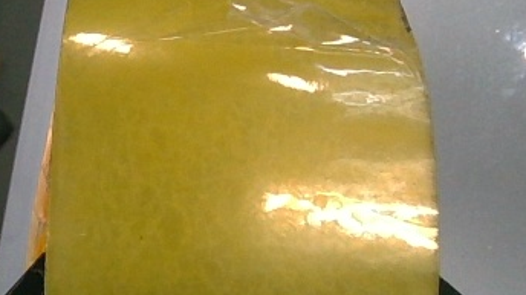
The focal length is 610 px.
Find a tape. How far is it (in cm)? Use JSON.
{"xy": [243, 205], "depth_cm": 7.0}
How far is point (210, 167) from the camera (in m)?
0.07
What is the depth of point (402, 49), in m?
0.08
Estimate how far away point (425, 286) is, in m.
0.07
